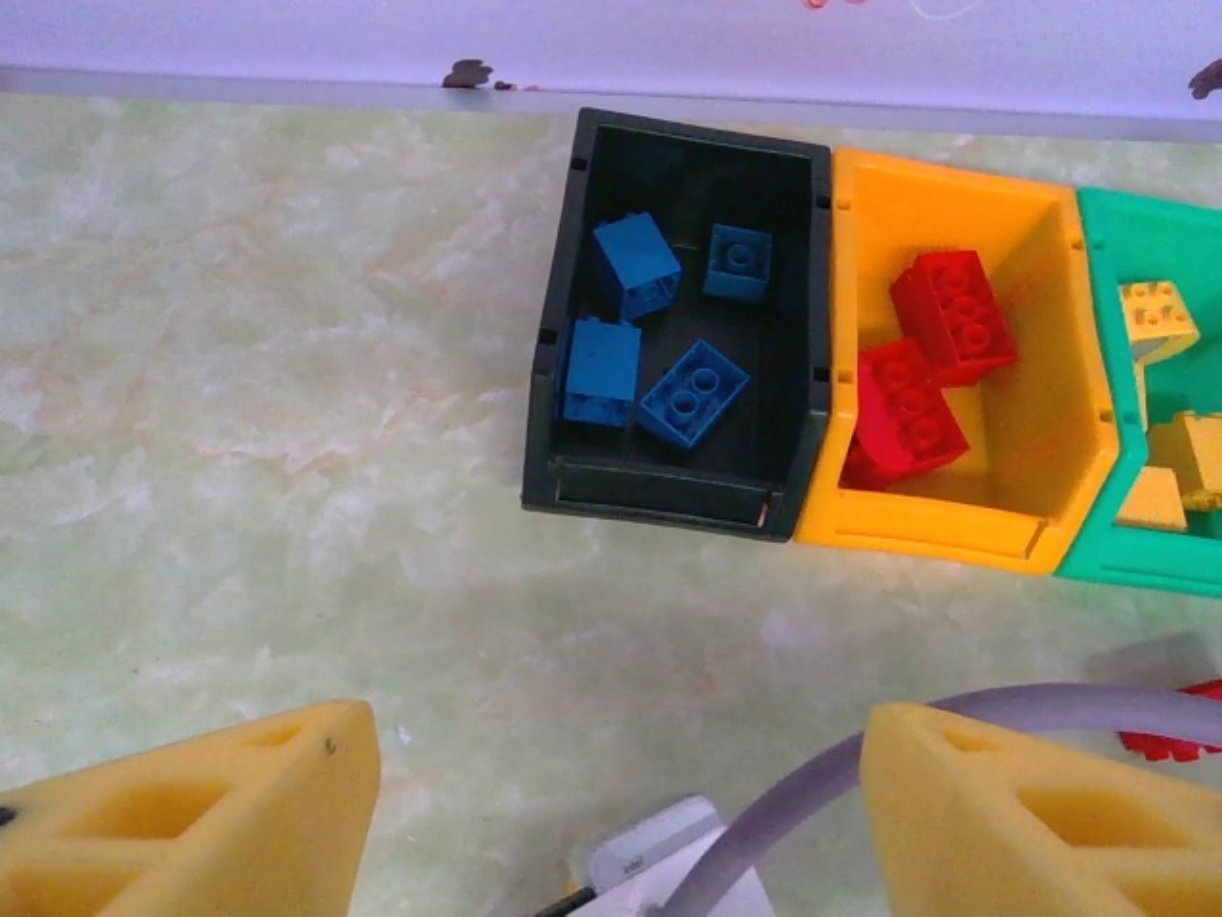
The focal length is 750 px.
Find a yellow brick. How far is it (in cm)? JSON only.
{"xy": [1186, 444], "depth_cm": 36.4}
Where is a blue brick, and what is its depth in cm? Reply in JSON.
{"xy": [690, 400], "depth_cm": 35.8}
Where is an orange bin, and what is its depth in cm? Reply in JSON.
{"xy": [1007, 507], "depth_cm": 36.1}
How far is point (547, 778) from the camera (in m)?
0.314
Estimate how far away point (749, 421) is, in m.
0.380
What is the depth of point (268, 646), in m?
0.323
